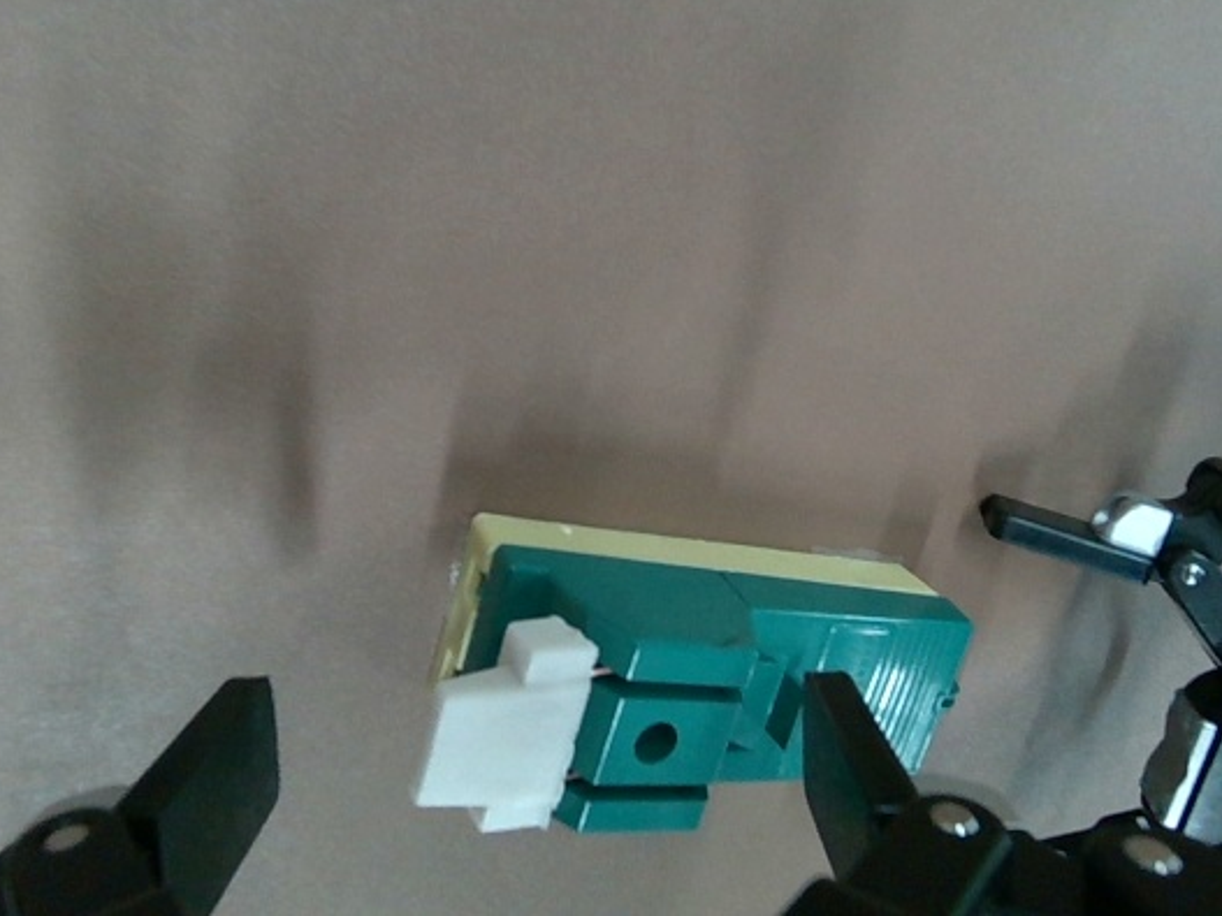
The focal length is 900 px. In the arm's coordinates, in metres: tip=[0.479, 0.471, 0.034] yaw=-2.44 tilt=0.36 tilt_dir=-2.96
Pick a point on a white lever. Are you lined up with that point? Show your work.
White lever: pixel (513, 720)
Spot straight below the gripper: (539, 689)
Error right in the image ~ -0.006 m
Error up in the image ~ 0.001 m
Image right, in the arm's axes = (cos(yaw), sin(yaw)) = (cos(-2.44), sin(-2.44)) = (-0.764, -0.645)
Image up, in the arm's axes = (-sin(yaw), cos(yaw)) = (0.645, -0.764)
Move = error right * image right + error up * image up = -0.006 * (-0.764, -0.645) + 0.001 * (0.645, -0.764) = (0.005, 0.003) m
Goal = tip + move = (0.479, 0.471) + (0.005, 0.003) = (0.484, 0.474) m
Length of the move = sqrt(0.005**2 + 0.003**2) = 0.006 m
Lined up (within 0.02 m)? 0.006 < 0.02, so yes
